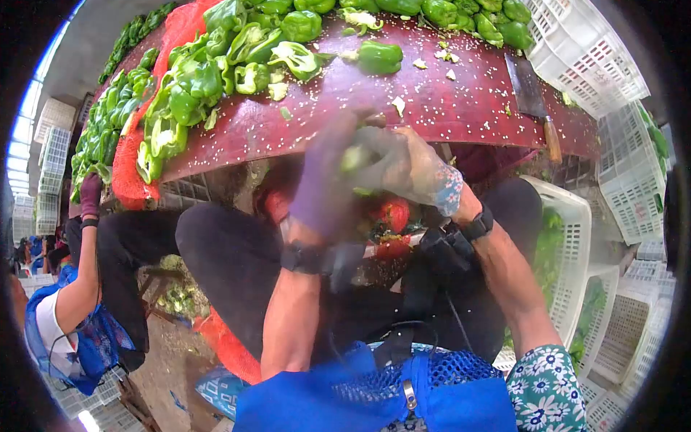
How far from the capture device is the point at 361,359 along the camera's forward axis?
0.27 metres

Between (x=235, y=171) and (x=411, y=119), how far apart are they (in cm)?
61.8

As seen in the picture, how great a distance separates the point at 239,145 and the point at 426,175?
31.6cm

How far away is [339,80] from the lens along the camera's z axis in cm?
34.1

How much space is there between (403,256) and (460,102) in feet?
0.95

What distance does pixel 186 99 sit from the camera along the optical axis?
0.953ft

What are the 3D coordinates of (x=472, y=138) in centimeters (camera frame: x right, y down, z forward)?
(21.1, -12.9, 31.2)

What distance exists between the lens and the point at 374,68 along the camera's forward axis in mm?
327

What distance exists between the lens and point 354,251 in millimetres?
263

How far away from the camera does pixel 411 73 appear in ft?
1.07

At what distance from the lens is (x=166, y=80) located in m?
0.33

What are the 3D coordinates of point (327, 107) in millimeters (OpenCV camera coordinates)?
(-29, -181, 341)

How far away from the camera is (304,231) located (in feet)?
0.80

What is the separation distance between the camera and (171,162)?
366 mm

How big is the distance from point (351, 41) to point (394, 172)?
336 millimetres

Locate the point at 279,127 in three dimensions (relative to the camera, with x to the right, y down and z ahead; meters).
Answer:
(-0.112, -0.152, 0.348)
